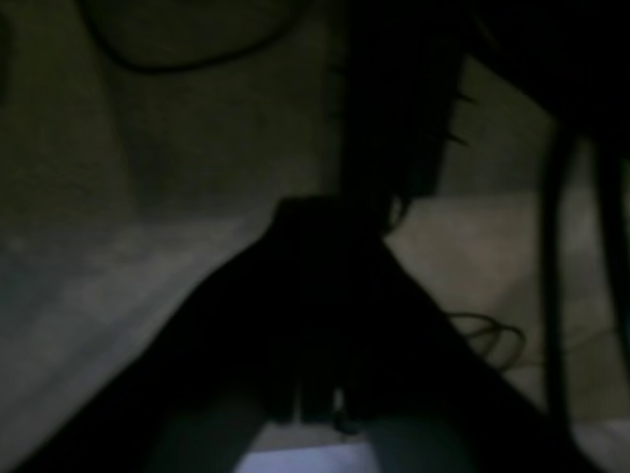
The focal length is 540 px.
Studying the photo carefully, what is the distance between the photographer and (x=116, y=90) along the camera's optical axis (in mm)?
555

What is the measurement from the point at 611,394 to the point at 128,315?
0.952 meters

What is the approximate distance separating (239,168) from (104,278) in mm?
253

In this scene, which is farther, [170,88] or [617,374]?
[617,374]

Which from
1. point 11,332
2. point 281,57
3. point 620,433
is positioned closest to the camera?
point 281,57

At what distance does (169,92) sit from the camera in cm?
55.9

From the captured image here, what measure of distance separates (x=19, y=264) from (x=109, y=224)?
0.143m

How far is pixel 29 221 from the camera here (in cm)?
64.9

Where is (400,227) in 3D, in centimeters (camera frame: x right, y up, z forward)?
(11.7, 1.1, 73.8)

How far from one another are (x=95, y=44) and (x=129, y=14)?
47mm

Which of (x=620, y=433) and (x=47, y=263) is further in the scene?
(x=620, y=433)

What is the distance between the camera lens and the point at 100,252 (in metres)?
0.682

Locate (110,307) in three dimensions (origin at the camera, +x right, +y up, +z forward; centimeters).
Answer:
(-28.8, -10.1, 74.5)

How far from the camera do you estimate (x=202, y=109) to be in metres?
0.574

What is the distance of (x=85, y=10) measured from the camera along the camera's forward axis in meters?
0.504

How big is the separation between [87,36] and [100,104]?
0.069 meters

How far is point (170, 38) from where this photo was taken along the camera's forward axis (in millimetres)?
525

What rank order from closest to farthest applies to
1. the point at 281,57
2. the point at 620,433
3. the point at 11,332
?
the point at 281,57
the point at 11,332
the point at 620,433

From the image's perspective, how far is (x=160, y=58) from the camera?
53.7 centimetres

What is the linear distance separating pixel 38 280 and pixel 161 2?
0.411 m

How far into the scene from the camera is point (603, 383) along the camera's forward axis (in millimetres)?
1044

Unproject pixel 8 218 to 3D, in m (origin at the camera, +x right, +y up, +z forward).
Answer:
(-0.372, 0.021, 0.645)

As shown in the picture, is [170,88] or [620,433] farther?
[620,433]
